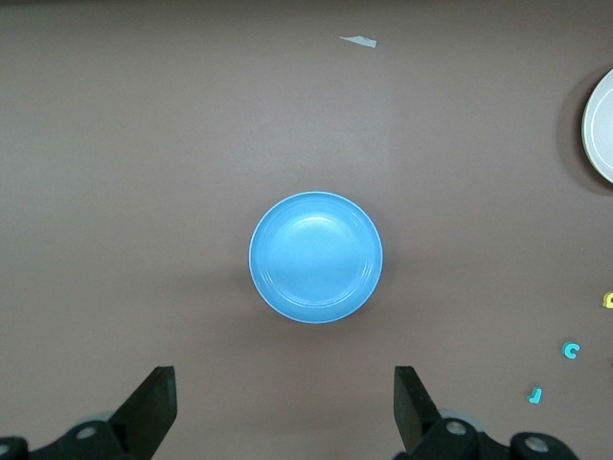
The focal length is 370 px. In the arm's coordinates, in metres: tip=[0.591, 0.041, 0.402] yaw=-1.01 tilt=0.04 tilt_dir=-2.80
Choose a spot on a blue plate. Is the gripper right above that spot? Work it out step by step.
Blue plate: at (316, 251)
Spot straight below the gripper: (305, 241)
Offset right in the picture ~ 0.017 m
Offset up in the picture ~ -0.015 m
Picture right, in the arm's axes = (cos(yaw), sin(yaw)) = (cos(-1.01), sin(-1.01)) = (0.532, -0.847)
Picture up, in the arm's axes = (-sin(yaw), cos(yaw)) = (0.847, 0.532)
Move = offset right * picture right + offset up * picture up = 0.017 * (0.532, -0.847) + (-0.015) * (0.847, 0.532) = (-0.004, -0.022) m
Target = tip + move = (0.591, 0.041) + (-0.004, -0.022) = (0.587, 0.019) m
Length of the move = sqrt((-0.004)**2 + (-0.022)**2) = 0.022 m
Lined up (within 0.02 m)? 0.022 >= 0.02, so no
